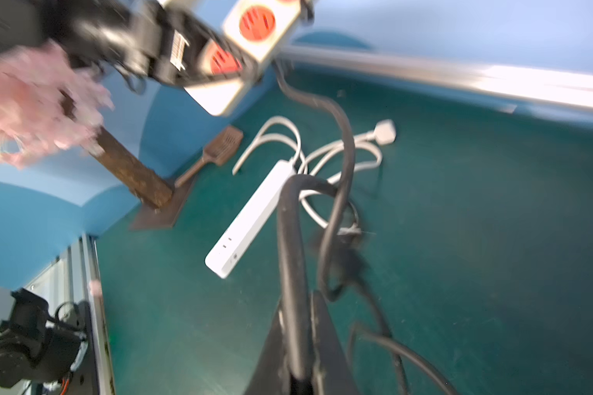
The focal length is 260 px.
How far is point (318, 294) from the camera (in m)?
0.086
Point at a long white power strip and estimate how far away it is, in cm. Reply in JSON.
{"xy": [224, 256], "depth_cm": 44.8}
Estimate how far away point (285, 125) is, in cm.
68.2
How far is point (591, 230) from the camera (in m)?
0.305
